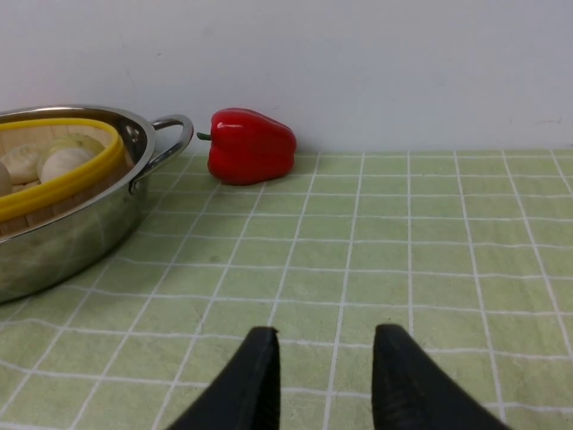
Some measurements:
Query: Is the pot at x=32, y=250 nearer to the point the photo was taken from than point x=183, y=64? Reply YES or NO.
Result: YES
